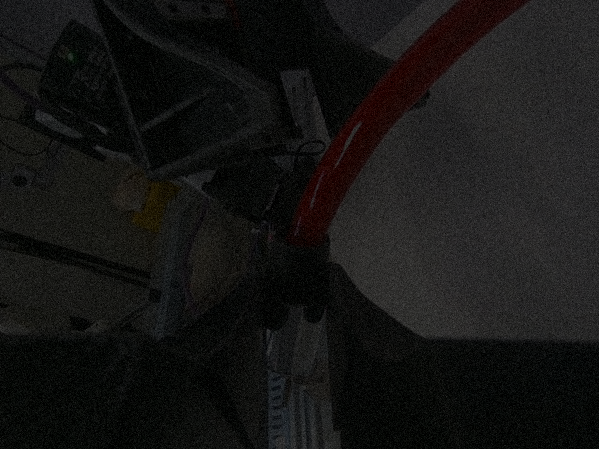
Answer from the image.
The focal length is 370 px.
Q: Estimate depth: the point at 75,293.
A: Somewhere near 2.26 meters.
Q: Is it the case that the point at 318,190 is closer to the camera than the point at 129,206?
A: Yes
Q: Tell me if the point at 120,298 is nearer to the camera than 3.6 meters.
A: Yes
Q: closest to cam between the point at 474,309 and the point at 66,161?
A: That's the point at 474,309.
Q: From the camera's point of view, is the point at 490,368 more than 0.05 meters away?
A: No
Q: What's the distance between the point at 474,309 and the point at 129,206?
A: Best guess: 2.69 meters.
